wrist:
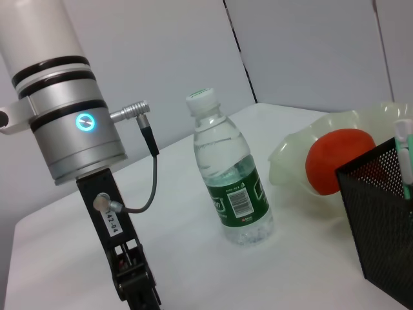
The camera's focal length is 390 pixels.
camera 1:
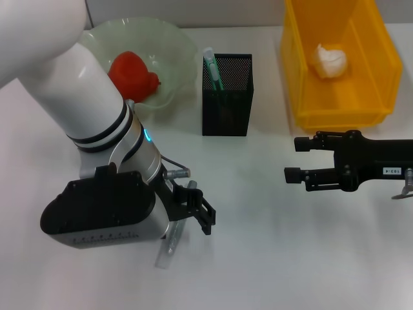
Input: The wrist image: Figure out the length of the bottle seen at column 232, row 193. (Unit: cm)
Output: 17.8
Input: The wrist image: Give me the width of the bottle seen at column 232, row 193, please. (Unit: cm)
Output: 5.7
